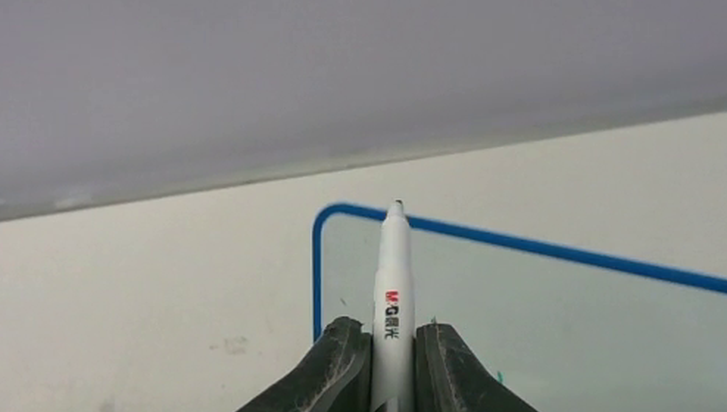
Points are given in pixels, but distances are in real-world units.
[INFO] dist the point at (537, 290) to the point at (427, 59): 36.0 centimeters
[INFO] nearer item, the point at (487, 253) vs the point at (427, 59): the point at (487, 253)
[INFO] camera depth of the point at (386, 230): 17.8 centimeters
